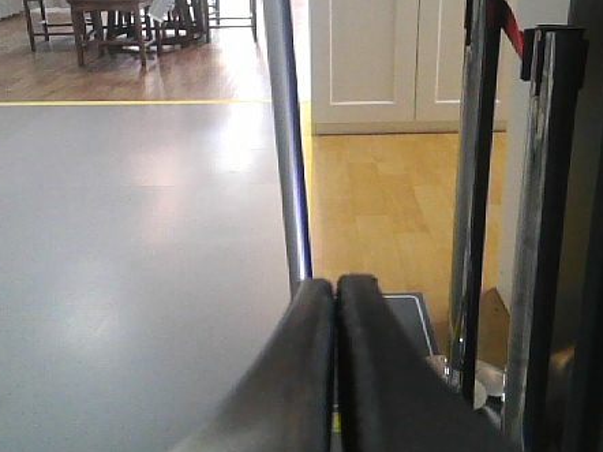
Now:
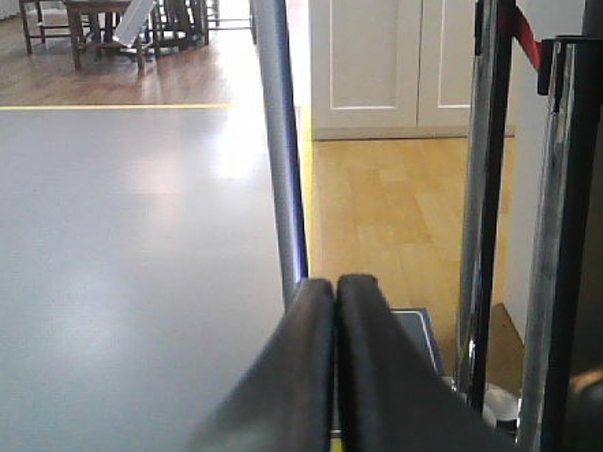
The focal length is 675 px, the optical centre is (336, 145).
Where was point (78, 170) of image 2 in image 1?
[83, 163]
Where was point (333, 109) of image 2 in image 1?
[333, 105]
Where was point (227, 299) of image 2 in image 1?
[229, 285]
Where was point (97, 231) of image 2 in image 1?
[102, 221]
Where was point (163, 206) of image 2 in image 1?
[166, 198]
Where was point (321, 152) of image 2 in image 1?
[321, 146]
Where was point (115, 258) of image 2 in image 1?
[120, 247]
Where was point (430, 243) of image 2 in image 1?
[426, 232]
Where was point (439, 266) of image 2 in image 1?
[435, 254]
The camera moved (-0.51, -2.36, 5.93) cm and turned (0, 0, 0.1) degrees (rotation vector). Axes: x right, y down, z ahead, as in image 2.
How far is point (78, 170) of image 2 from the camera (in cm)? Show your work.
Same point in image 1: (83, 163)
Lens distortion: small
Corrected for the turn = (83, 163) rotated by (0, 0, -0.1) degrees = (83, 163)
Disparity in y = 163 - 170 = -7 px, too small to triangulate
Estimated depth ≈ 263.6 cm
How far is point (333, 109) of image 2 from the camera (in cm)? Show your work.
Same point in image 1: (333, 105)
Lens distortion: small
Corrected for the turn = (333, 105) rotated by (0, 0, -0.1) degrees = (333, 105)
Disparity in y = 105 - 109 = -4 px, too small to triangulate
Estimated depth ≈ 268.8 cm
